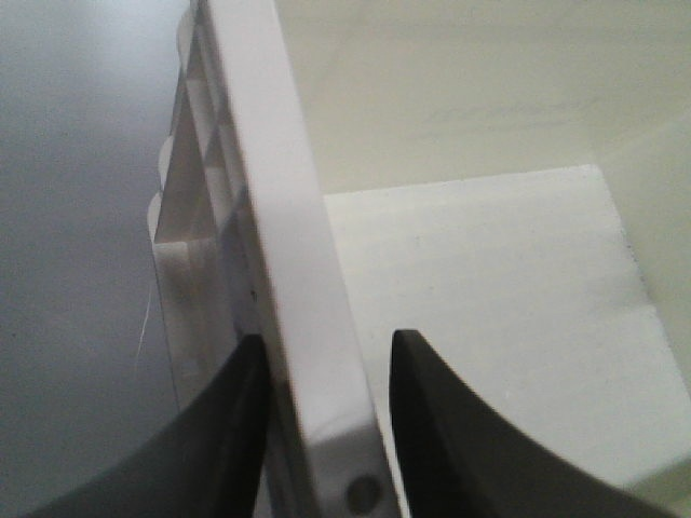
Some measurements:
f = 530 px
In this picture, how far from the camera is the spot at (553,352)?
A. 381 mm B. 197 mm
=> A
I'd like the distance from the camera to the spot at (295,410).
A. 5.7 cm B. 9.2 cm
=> B
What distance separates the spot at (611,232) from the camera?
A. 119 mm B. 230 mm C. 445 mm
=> C
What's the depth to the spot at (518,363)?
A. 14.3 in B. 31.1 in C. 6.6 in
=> A
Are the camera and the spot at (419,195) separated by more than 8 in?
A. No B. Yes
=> B
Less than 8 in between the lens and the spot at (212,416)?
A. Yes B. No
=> A
